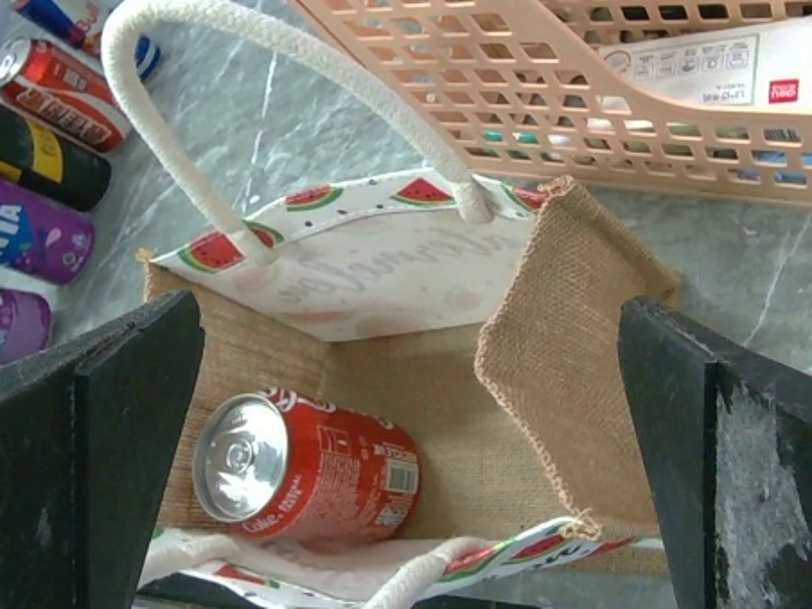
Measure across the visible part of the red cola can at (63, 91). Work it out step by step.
Real size ≈ 6.0 cm
Endpoints: (46, 123), (79, 62)
Apparent size = sqrt((79 - 46)^2 + (123 - 62)^2) = 69 px
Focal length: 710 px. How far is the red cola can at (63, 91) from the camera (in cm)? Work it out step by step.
Distance = focal length * real size / apparent size = 710 * 6.0 / 69 = 61.7 cm
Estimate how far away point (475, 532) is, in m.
0.36
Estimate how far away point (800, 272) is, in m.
0.33
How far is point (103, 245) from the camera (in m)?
0.62
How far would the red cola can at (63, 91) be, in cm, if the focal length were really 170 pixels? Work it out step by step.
Distance = focal length * real size / apparent size = 170 * 6.0 / 69 = 14.8 cm
